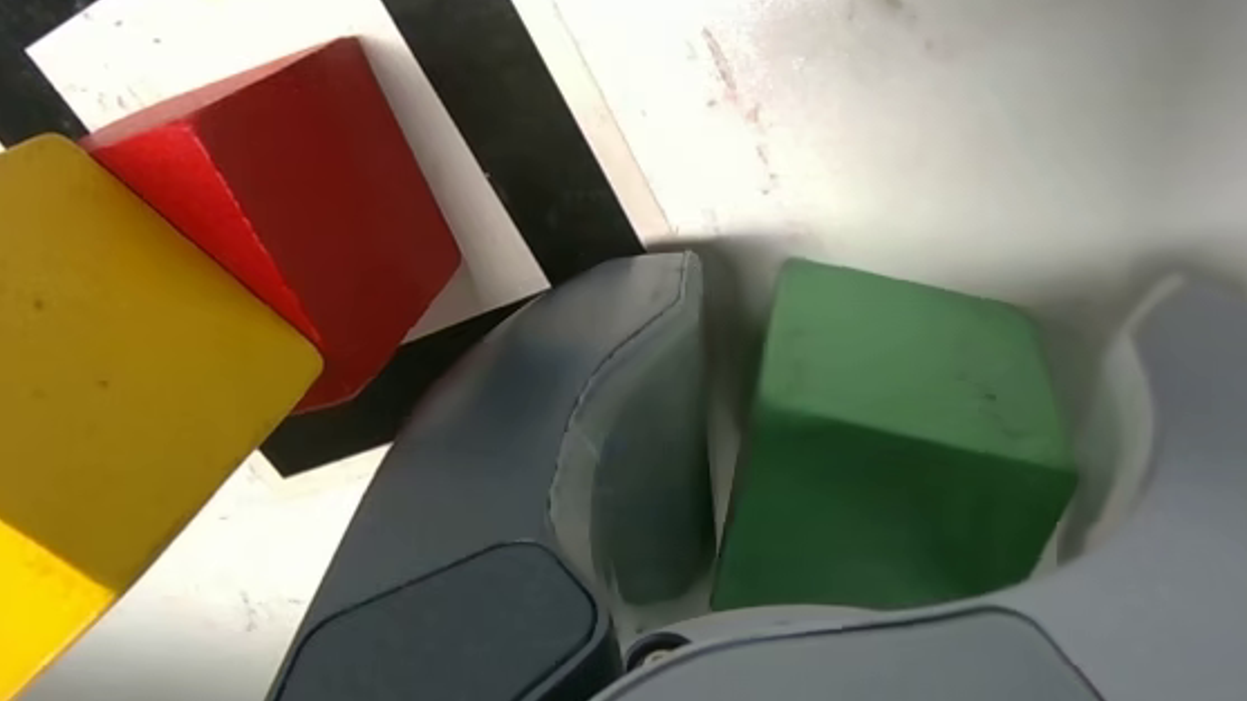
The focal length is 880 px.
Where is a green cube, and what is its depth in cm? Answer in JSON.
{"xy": [889, 444], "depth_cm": 10.4}
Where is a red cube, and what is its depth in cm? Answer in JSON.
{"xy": [321, 234], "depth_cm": 11.5}
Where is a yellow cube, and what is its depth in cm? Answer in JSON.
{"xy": [117, 368], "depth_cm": 9.0}
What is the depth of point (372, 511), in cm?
8.1
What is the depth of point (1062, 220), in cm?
12.8
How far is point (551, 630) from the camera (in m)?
0.067
